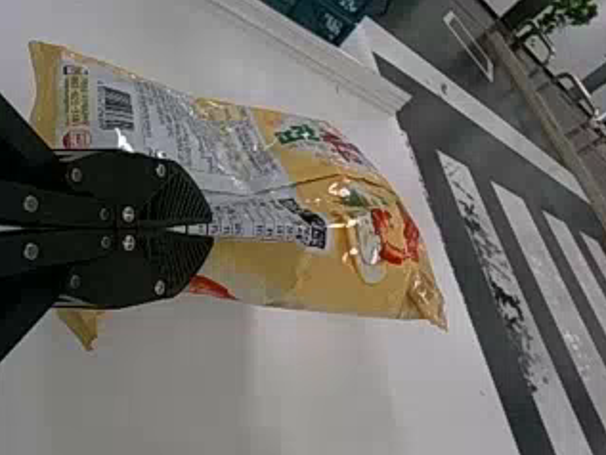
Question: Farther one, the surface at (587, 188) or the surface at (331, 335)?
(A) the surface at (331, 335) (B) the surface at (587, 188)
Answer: B

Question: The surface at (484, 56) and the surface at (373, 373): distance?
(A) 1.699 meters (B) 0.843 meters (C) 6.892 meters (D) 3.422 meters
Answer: C

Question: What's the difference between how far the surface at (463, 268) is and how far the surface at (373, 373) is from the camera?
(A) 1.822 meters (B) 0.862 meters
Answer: A

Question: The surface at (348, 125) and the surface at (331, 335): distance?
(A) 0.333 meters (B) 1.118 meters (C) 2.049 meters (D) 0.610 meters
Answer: A

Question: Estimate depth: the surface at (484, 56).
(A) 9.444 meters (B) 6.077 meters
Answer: B

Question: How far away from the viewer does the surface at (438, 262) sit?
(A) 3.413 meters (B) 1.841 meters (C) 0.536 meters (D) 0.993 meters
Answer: C

